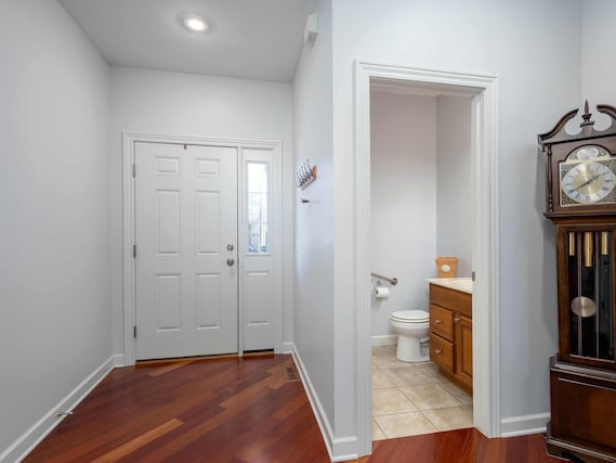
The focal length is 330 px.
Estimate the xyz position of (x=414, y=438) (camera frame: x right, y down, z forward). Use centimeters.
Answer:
(62, 119, 187)

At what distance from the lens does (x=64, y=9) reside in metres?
2.35

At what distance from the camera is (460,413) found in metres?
2.13

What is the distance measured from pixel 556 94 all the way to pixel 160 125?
3174mm

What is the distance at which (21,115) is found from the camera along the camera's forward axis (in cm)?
191

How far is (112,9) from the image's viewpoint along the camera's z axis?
2.36 m

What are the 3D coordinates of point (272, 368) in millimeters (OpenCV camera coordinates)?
(-318, 1232, 2981)

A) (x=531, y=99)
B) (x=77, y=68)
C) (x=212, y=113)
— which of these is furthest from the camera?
(x=212, y=113)

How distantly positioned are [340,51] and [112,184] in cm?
246

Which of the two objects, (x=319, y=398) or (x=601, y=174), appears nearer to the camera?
(x=601, y=174)

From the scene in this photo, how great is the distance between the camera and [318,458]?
1.73 metres

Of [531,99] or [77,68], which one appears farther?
[77,68]

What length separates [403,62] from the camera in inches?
70.5

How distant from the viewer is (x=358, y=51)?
175cm

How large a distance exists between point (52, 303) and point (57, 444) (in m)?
0.81

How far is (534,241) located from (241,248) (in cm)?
248

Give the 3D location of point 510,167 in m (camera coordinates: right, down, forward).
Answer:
(1.20, -0.38, 1.89)

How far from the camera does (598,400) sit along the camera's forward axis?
1.58 meters

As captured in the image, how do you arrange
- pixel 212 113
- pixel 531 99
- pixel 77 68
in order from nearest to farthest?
pixel 531 99, pixel 77 68, pixel 212 113

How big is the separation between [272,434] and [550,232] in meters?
2.06

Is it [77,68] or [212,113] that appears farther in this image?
[212,113]

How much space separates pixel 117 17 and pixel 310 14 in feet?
4.62

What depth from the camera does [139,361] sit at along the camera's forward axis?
124 inches
